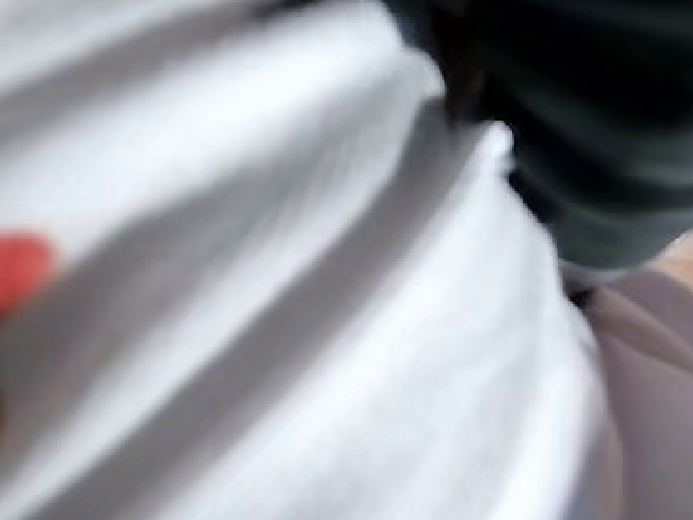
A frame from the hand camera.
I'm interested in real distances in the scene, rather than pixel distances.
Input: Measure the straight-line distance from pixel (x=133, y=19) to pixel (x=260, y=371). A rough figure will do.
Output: 2 inches
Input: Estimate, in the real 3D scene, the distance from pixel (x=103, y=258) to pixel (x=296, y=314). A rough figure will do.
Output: 1 inch
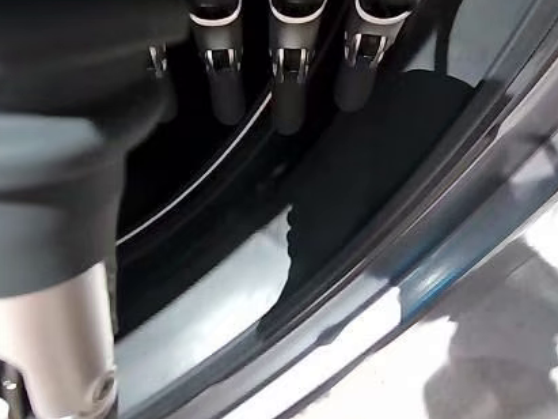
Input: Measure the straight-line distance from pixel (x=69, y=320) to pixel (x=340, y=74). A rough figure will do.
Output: 5 inches
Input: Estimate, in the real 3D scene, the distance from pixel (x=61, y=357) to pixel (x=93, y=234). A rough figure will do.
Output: 1 inch
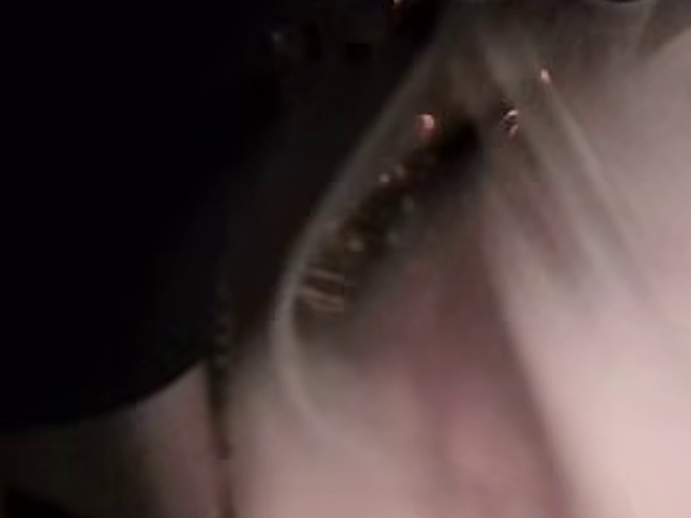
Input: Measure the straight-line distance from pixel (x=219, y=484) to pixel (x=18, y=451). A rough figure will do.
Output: 1 inch
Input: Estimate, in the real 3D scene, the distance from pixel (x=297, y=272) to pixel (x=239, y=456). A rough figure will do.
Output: 1 inch
